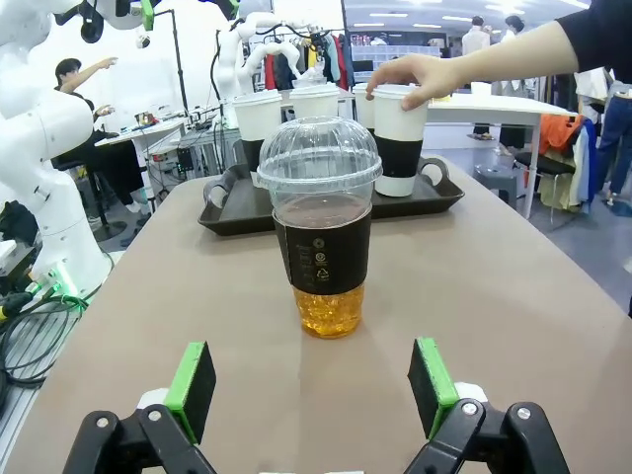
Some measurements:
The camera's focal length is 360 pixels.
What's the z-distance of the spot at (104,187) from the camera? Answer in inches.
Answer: 113.5 inches
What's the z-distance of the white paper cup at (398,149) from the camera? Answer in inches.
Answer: 19.3 inches
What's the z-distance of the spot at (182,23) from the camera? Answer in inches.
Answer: 82.7 inches
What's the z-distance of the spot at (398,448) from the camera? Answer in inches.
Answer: 8.1 inches
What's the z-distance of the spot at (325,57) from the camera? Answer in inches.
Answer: 139.2 inches
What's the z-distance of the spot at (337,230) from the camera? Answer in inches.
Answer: 9.6 inches
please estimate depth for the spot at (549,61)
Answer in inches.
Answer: 14.1 inches
